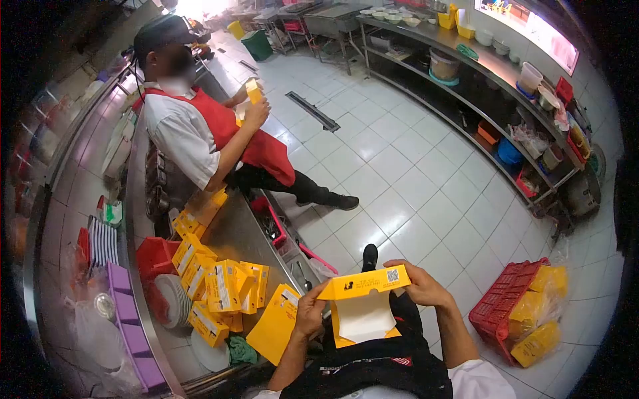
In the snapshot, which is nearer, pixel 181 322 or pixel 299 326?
pixel 299 326

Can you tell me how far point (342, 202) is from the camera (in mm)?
1605

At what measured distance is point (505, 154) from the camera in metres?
1.19

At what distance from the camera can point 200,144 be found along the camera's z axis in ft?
1.74

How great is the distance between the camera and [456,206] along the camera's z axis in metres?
1.32

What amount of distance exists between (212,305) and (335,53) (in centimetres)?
274.0

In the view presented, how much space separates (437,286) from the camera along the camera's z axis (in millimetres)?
338

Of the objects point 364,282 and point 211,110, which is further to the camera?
point 211,110

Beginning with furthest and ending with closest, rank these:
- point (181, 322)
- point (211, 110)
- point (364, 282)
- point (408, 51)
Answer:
point (408, 51) → point (211, 110) → point (181, 322) → point (364, 282)

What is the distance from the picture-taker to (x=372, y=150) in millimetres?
1682

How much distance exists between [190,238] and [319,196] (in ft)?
3.72

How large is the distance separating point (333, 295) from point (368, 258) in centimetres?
108.7

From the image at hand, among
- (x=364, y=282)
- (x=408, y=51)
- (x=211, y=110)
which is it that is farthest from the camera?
(x=408, y=51)

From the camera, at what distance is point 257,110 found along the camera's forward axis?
0.66m

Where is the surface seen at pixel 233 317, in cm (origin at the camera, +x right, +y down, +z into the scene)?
(-31.2, 41.8, 61.8)

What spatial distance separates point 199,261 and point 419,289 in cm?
69.3

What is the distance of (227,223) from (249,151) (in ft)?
1.03

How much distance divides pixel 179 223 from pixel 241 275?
509 mm

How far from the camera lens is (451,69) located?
1.18 metres

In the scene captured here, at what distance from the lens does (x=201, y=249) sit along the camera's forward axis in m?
0.67

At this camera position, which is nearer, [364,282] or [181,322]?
[364,282]

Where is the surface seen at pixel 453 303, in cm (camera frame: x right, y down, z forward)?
(27.6, 20.6, 31.6)

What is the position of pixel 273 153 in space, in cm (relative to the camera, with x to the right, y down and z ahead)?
(-21.9, -24.1, 95.2)
